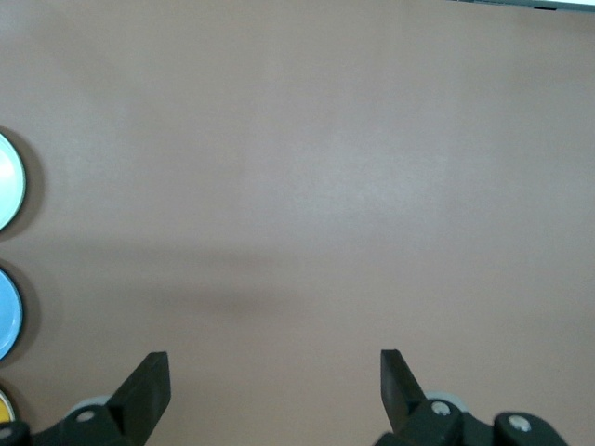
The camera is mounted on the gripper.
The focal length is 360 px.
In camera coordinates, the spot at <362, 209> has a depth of 24.1 in.
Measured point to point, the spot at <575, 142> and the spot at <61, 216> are 34.9 in apart.
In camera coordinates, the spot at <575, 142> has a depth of 24.4 in.
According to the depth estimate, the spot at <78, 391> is 24.0 in from the camera.
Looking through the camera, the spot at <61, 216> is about 23.6 in away.
